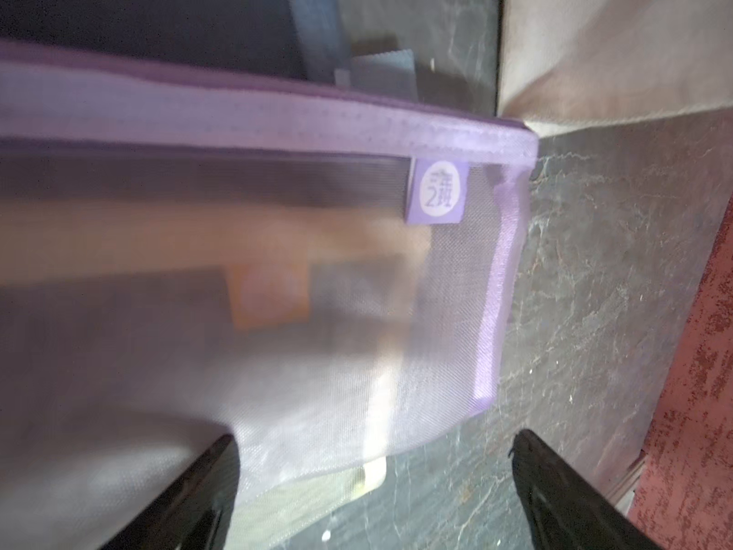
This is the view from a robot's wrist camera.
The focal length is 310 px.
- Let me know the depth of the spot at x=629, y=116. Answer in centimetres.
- Approximately 10.2 centimetres
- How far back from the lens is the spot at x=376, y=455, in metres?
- Approximately 0.131 metres
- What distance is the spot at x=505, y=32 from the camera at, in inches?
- Approximately 4.6 inches
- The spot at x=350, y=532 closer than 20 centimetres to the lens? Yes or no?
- Yes
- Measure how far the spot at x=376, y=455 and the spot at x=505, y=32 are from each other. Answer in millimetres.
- Approximately 168 millimetres
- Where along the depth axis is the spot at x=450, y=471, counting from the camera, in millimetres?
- Approximately 179 millimetres
